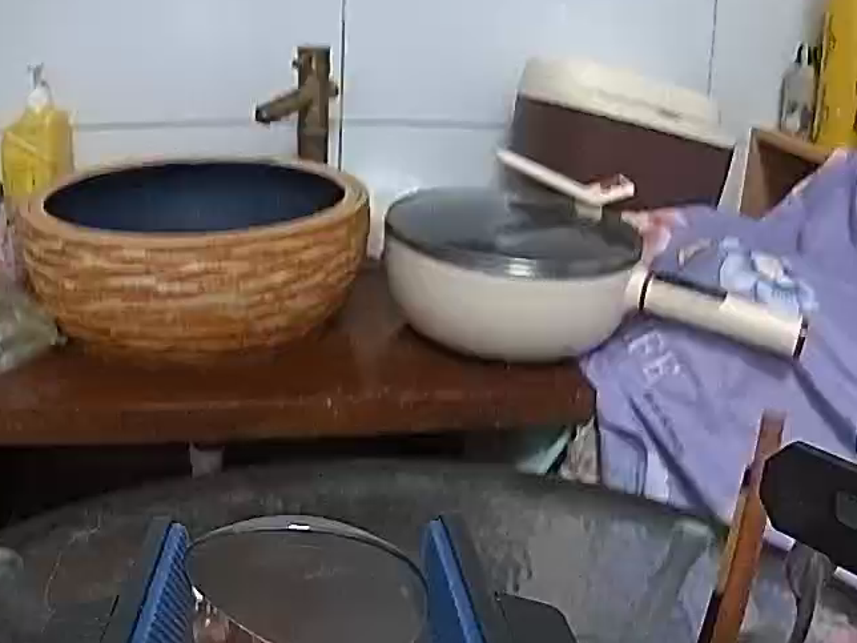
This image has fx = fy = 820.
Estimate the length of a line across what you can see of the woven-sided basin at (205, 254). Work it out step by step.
Actual size ≈ 34.5 cm
Edge pixels: (24, 260), (362, 260)
Size in the image = 362 - 24 = 338 px
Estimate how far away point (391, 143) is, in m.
1.153
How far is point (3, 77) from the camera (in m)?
1.050
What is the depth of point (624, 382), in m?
0.808
